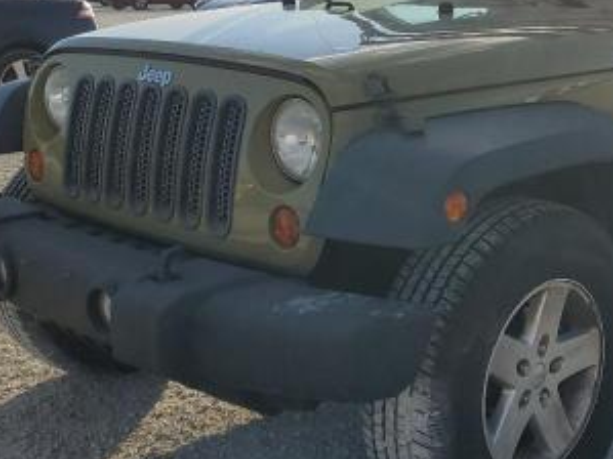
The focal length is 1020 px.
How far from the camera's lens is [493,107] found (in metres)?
2.68

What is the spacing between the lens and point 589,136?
2702 millimetres

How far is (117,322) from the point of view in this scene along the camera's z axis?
2.51 m

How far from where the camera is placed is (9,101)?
3.57 metres

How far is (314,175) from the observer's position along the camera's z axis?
2513 mm

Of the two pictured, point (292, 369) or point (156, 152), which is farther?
point (156, 152)

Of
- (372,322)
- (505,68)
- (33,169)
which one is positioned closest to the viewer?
(372,322)

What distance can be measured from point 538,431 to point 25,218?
1.61 m

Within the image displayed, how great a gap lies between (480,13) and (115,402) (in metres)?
1.92

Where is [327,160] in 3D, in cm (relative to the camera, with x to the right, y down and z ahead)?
(5, -17, 248)

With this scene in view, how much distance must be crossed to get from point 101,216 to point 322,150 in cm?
88

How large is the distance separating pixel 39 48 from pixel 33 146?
7.06 m

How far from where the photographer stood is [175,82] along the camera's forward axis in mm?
2859

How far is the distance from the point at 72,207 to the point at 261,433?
3.33 ft

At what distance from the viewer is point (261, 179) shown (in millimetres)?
2617

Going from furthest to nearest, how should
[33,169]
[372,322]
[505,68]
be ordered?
[33,169]
[505,68]
[372,322]

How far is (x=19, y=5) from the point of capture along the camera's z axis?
10049 millimetres

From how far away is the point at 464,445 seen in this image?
2537 mm

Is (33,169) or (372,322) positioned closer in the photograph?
(372,322)

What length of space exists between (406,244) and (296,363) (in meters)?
0.36

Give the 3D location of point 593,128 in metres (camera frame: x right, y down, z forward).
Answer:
(0.78, -0.28, 2.72)

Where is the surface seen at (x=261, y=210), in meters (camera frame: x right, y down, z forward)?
(-0.11, -0.05, 2.62)
